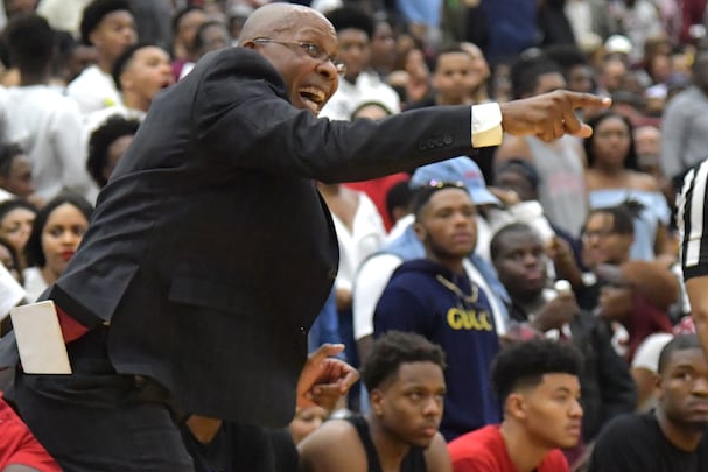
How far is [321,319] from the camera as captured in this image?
7.28 m

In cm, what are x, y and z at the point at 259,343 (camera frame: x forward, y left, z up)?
(389, 18, -21)

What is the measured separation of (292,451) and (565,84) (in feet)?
17.7

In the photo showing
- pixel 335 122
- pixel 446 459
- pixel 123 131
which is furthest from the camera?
pixel 123 131

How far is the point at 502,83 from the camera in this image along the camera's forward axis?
552 inches

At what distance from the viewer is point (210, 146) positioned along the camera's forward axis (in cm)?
374

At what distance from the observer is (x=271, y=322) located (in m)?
3.91

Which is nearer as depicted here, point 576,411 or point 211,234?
point 211,234

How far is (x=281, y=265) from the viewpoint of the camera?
388 centimetres

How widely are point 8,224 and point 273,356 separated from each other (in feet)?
11.1

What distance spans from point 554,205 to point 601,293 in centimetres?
156

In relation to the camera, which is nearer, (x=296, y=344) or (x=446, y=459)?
(x=296, y=344)

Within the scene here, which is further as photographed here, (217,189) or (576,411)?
(576,411)

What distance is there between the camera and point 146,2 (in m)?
11.9

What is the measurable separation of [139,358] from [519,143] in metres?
6.20

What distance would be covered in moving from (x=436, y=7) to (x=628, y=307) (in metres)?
9.23

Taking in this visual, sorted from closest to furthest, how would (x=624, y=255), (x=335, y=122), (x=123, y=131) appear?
1. (x=335, y=122)
2. (x=123, y=131)
3. (x=624, y=255)

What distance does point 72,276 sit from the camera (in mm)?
3848

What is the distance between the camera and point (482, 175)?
30.7ft

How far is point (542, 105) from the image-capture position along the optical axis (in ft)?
11.4

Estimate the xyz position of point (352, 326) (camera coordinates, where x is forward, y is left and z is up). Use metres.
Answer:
(7.47, 0.00, -0.34)

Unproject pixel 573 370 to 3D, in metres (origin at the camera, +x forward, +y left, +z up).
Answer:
(6.04, -0.66, -0.40)

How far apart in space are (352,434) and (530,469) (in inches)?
25.9
